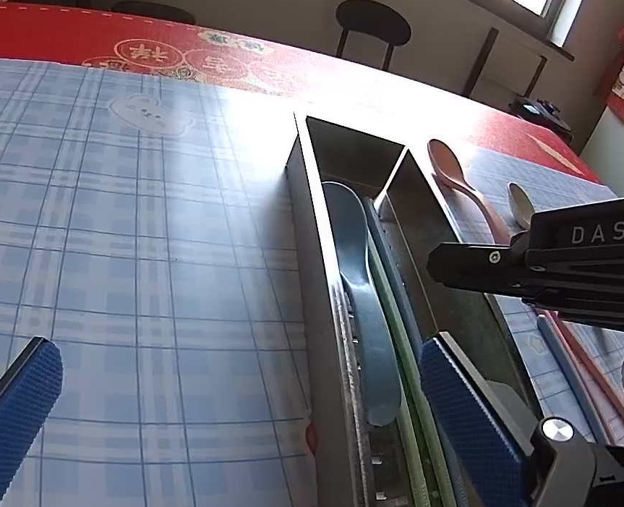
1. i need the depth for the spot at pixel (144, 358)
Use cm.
16.4 cm
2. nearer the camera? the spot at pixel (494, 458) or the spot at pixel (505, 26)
The spot at pixel (494, 458)
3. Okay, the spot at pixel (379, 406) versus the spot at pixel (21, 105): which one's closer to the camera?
The spot at pixel (379, 406)
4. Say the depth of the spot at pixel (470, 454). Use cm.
8.6 cm
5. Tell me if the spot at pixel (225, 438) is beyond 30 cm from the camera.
Nope
